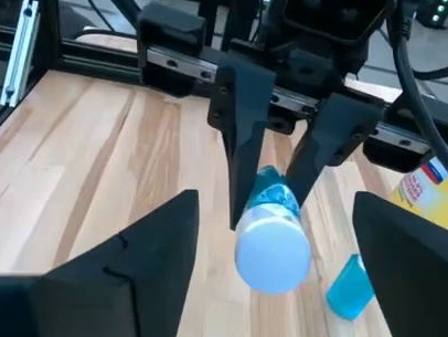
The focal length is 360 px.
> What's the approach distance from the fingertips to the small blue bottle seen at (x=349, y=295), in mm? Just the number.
173
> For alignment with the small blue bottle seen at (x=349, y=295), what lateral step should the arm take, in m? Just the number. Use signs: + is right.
0.090
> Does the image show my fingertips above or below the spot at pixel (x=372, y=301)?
above
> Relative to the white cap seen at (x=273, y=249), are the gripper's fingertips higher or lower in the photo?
higher
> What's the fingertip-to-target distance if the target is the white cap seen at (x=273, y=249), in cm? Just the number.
1.3
